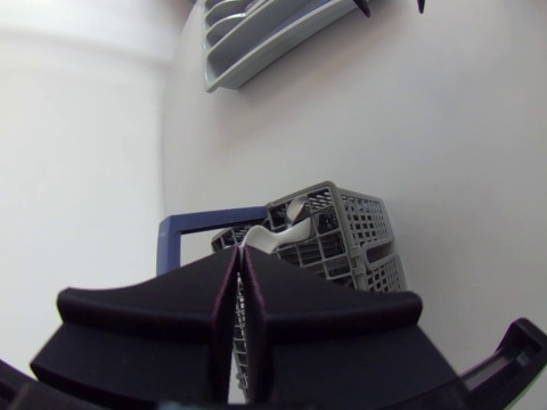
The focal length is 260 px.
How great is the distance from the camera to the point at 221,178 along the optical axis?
45.1 cm

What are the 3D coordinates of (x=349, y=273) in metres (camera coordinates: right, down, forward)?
(0.050, 0.045, 0.160)

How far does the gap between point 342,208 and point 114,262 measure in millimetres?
529

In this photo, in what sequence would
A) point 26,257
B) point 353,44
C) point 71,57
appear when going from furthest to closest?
point 71,57 > point 26,257 > point 353,44

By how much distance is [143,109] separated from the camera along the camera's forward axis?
0.638 m

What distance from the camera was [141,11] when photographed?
0.699 meters

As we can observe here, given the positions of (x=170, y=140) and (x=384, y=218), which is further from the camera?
(x=170, y=140)

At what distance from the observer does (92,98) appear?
521 mm

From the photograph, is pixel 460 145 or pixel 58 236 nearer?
pixel 460 145

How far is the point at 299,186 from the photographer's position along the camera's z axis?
1.111ft

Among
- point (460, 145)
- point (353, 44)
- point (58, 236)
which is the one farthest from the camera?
point (58, 236)

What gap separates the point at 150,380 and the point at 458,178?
0.273 m

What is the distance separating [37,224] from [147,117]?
1.406ft

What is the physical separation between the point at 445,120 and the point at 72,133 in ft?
2.340

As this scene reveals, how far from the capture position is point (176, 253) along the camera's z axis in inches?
5.69

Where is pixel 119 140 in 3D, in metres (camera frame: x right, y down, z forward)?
(-0.395, -0.163, 0.564)

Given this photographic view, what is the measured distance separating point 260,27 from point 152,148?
1.453 feet

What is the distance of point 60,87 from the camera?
17.68 inches

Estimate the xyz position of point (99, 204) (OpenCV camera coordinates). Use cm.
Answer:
(-39.5, 0.5, 49.6)

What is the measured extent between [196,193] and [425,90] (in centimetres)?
43.8

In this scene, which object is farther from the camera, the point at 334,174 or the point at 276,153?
the point at 276,153

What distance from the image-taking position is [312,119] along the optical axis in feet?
1.072

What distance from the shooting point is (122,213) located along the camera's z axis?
1.754 ft
